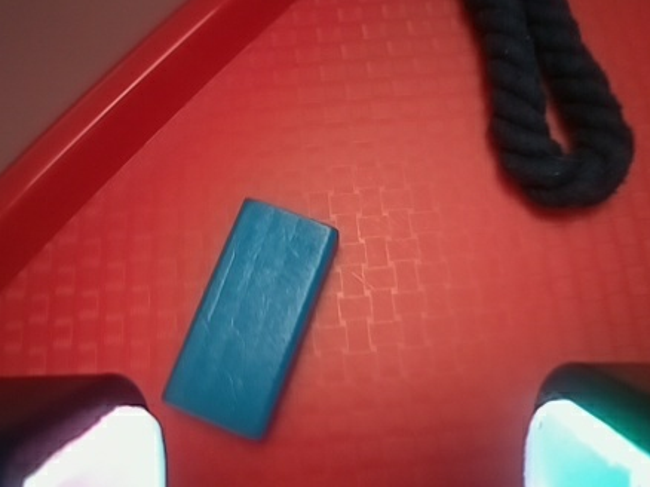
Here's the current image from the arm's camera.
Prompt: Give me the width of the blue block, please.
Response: 30 mm

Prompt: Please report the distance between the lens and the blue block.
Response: 138 mm

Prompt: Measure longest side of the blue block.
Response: 62 mm

